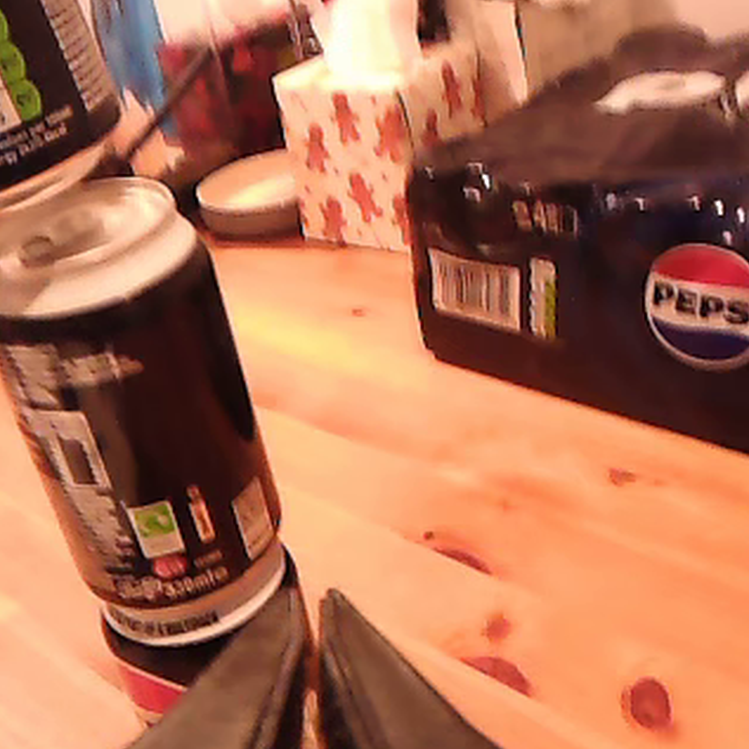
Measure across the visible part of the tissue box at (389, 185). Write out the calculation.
Physical span ≈ 12.0 cm
Edge pixels: (376, 79), (397, 250)
Span in the image = √((397 − 376)² + (250 − 79)²) = 172 px
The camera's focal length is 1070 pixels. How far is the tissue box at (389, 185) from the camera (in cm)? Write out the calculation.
Depth = focal length × physical span / span in the image = 1070 × 12.0 / 172 = 74.7 cm
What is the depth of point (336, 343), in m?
0.668
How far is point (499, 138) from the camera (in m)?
0.578
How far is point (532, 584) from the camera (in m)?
0.451
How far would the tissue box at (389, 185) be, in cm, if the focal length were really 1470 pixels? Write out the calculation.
Depth = focal length × physical span / span in the image = 1470 × 12.0 / 172 = 102.6 cm
